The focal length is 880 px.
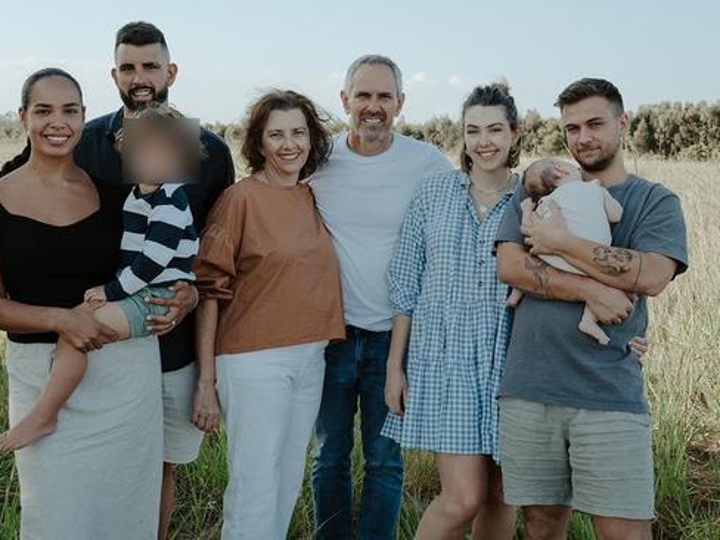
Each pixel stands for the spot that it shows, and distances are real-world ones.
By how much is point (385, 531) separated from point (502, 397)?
1.08 m

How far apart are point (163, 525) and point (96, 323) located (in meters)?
1.22

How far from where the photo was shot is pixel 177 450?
3420mm

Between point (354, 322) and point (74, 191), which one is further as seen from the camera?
point (354, 322)

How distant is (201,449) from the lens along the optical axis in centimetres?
438

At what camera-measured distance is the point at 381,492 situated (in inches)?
147

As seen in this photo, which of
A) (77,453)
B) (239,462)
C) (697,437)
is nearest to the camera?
(77,453)

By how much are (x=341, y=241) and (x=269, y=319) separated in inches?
19.3

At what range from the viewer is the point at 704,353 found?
4889mm

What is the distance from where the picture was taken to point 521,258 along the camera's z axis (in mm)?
2929

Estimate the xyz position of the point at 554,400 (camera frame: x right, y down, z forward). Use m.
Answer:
(0.62, 0.42, 2.82)

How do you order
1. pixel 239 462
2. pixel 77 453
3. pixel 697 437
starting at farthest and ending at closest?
pixel 697 437 → pixel 239 462 → pixel 77 453

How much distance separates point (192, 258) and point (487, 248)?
1050 mm

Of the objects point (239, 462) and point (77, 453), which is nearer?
point (77, 453)

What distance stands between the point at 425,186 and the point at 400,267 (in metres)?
0.33

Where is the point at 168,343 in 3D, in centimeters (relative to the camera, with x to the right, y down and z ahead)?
(-71, 27, 326)

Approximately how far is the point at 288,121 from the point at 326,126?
0.25 metres

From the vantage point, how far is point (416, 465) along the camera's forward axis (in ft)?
14.3

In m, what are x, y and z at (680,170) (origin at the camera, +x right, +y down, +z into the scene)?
(3.84, -1.19, 10.61)

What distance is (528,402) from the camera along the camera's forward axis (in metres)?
2.89

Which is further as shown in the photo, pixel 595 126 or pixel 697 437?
pixel 697 437

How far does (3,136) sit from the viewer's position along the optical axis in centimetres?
2812

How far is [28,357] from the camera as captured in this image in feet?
9.07
